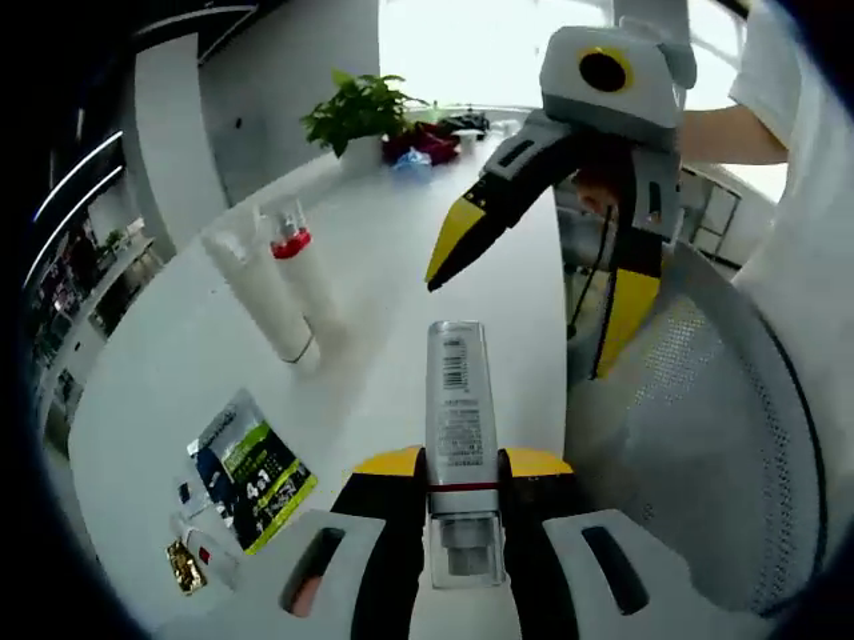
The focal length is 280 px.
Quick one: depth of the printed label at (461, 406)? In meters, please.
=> Approx. 0.110 m.
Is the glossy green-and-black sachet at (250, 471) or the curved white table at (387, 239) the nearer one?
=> The glossy green-and-black sachet.
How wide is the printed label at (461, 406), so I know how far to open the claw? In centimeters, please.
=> Approx. 1.5 cm.
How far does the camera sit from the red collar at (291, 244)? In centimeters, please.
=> Approx. 21.7 cm.
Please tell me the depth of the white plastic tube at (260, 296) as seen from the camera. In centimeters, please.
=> Approx. 18.9 cm.
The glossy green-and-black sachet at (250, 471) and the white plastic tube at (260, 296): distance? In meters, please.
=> Approx. 0.169 m.
